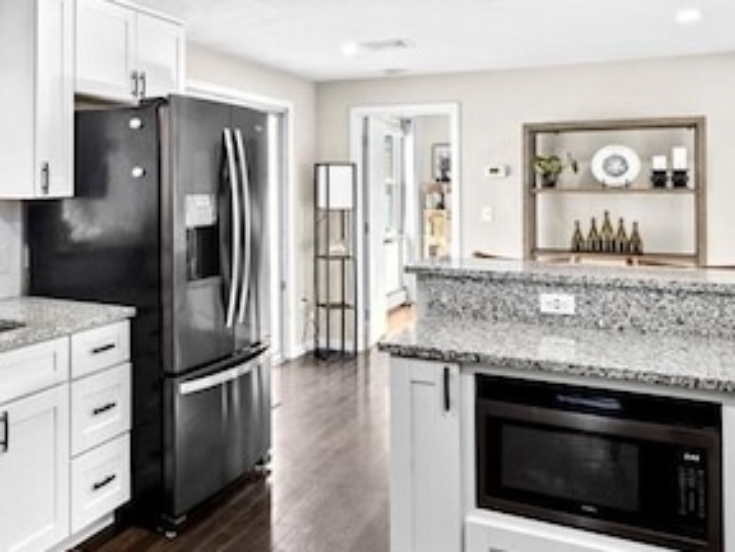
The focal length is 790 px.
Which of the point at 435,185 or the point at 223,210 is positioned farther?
the point at 435,185

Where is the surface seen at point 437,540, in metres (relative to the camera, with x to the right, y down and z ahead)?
(0.19, 0.82, 2.73)

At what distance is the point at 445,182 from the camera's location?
31.9 ft

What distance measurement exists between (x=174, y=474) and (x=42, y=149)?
1474 mm

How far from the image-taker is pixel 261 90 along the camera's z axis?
577 centimetres

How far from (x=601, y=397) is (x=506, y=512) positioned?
0.47 m

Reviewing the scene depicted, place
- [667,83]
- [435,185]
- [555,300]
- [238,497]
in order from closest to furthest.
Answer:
[555,300]
[238,497]
[667,83]
[435,185]

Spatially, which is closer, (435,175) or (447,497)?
(447,497)

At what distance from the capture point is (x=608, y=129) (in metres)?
6.23

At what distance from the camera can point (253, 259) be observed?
3.83 metres

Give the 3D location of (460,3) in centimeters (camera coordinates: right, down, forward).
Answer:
(46, -139, 409)

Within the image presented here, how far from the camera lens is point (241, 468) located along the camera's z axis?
3.81m

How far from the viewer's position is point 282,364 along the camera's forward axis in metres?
6.36

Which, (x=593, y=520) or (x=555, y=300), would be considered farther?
(x=555, y=300)

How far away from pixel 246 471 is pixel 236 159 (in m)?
1.49

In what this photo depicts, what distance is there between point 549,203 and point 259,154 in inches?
128

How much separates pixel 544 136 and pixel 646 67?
2.77 ft

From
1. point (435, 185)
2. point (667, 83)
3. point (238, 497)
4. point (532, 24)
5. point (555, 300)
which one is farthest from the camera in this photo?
point (435, 185)

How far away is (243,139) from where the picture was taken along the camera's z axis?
3.72 meters

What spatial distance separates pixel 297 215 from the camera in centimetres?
647

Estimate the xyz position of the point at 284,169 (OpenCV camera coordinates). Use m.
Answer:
(-0.67, -0.84, 6.28)

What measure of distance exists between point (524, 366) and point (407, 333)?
471 millimetres

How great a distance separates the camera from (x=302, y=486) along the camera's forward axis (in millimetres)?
3936
